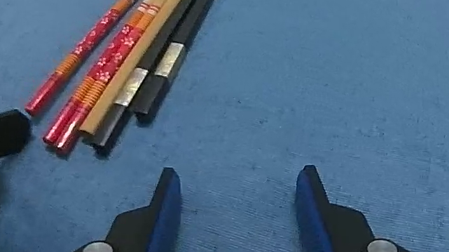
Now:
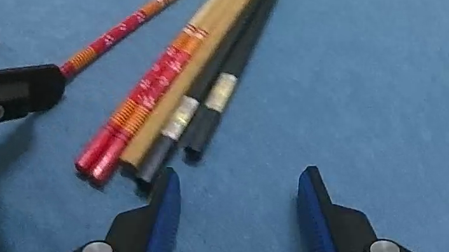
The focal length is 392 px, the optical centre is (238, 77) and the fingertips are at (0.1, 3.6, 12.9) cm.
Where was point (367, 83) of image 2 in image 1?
[336, 46]
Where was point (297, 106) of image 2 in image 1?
[263, 74]
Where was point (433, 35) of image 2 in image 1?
out of view
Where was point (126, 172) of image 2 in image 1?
[86, 141]
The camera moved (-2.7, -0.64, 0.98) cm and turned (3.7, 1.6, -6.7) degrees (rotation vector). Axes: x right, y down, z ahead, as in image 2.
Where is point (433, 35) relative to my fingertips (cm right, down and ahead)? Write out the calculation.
Same point in image 1: out of view, so can't triangulate
Depth ≈ 20.8 cm
Right of the camera ≈ 11.4 cm
Down from the camera ≈ -2.5 cm
Offset = (right, down, depth) - fingertips = (11.4, -2.5, 20.8) - (0.1, 3.6, 12.9) = (11.3, -6.1, 7.9) cm
Between the fingers? no
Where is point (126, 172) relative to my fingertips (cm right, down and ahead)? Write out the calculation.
Same point in image 1: (86, 141)
Lens distortion: too large to triangulate
Depth ≈ 13.1 cm
Right of the camera ≈ -3.9 cm
Down from the camera ≈ 3.4 cm
Offset = (right, down, depth) - fingertips = (-3.9, 3.4, 13.1) - (0.1, 3.6, 12.9) = (-4.0, -0.2, 0.2) cm
Between the fingers? maybe
